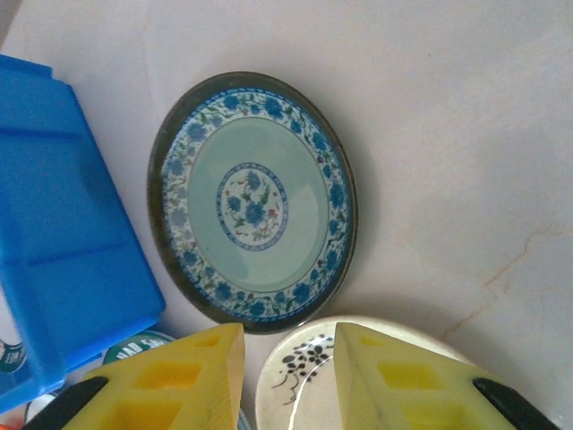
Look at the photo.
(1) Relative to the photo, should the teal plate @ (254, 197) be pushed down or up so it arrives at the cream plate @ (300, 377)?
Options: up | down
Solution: down
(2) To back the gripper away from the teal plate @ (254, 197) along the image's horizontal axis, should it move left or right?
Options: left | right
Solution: right
